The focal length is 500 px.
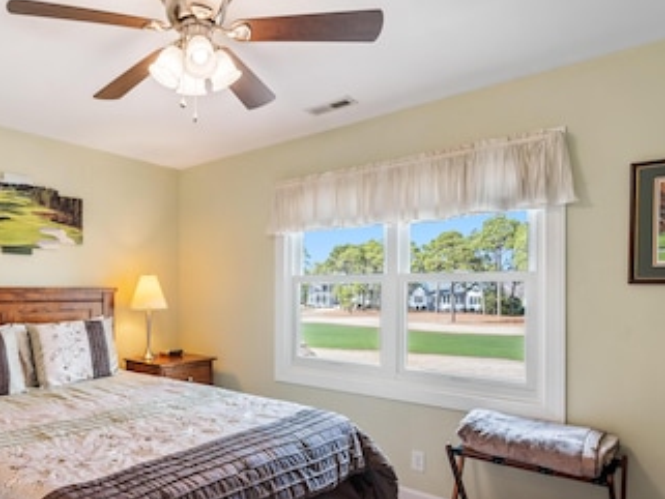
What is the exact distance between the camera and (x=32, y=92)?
2.63 m

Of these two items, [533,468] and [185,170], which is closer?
[533,468]

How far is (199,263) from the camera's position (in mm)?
4262

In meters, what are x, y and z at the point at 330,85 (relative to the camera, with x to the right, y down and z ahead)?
(-0.06, -0.88, 2.97)

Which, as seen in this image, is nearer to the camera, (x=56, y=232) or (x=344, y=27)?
(x=344, y=27)

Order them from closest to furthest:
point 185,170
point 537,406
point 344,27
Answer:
point 344,27
point 537,406
point 185,170

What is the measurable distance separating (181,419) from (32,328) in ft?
4.68

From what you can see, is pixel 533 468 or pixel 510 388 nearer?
pixel 533 468

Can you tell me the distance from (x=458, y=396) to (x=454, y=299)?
0.59 m

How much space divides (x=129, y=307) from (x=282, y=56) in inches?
93.2

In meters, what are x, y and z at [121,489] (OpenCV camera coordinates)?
(-0.65, 0.75, 1.38)

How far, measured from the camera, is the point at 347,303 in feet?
12.1

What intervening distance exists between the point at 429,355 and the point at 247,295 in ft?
4.74

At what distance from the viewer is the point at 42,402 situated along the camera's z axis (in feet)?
7.61

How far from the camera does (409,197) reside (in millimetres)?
3325

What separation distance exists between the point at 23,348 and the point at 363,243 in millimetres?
2364

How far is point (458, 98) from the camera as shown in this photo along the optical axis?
3.29 meters

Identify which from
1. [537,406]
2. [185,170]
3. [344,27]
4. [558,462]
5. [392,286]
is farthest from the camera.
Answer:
[185,170]

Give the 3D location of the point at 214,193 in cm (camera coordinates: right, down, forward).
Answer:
(-104, -47, 424)

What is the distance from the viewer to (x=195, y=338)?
4226mm

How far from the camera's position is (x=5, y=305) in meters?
2.89

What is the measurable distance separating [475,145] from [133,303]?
8.34 ft

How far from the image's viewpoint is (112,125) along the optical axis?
3.24m
